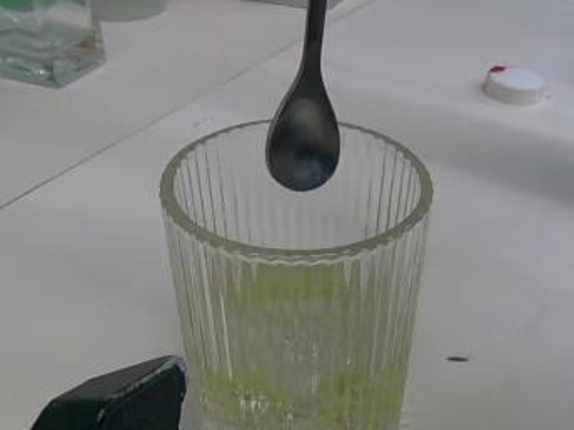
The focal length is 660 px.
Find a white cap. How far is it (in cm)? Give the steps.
Pixel: (508, 84)
Edges: (486, 81), (546, 90)
Apparent span = sqrt((546 - 486)^2 + (90 - 81)^2) = 61 px
Actual span ≈ 3.8 cm
Depth = focal length * actual span / apparent span = 660 * 3.8 / 61 = 41.1 cm
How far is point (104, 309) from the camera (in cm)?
26.4
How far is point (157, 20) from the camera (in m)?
0.499
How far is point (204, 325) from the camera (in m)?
0.173
